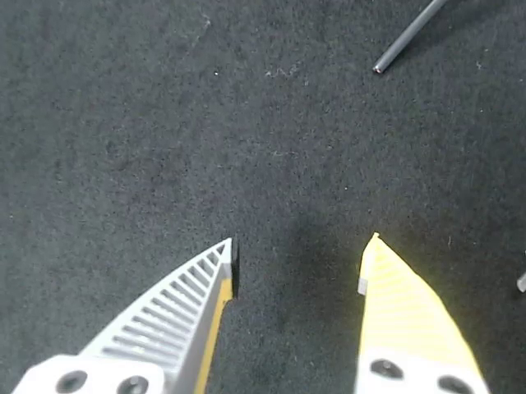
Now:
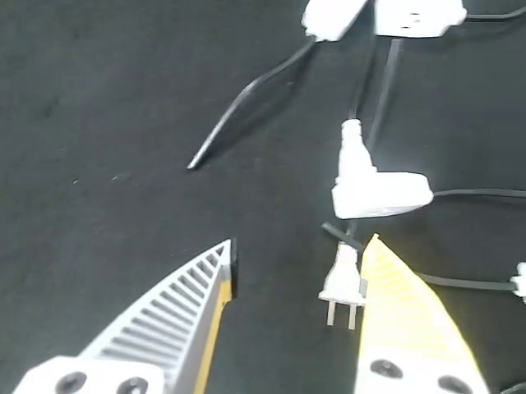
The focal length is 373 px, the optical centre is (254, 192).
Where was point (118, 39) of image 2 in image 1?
out of view
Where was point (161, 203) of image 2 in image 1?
[329, 116]
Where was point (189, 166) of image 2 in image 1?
[375, 66]
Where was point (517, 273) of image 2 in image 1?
out of view
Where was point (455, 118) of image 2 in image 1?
out of view
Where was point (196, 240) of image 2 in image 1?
[374, 175]
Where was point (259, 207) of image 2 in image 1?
[473, 138]
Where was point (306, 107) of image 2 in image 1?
out of view
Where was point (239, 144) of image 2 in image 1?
[453, 39]
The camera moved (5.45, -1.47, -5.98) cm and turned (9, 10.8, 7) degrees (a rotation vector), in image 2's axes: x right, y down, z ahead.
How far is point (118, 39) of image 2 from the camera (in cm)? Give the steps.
Match in image 1: out of view, so can't triangulate
Estimated depth ≈ 24.8 cm
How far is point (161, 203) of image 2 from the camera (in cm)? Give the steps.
Match in image 1: (329, 116)
Lens distortion: small
Corrected for the turn = (329, 116) rotated by (-9, -10.8, -7) degrees = (251, 172)
Parallax in x = 251 - 161 = 90 px
Pixels from centre = 251 - 254 = -3 px
Depth = (focal length * move right - pixels from centre * move ahead) / parallax = (373 * 5.45 - (-3) * (-5.98)) / 90 = (2032.85 - 17.94) / 90 = 2014.91 / 90 = 22.4 cm
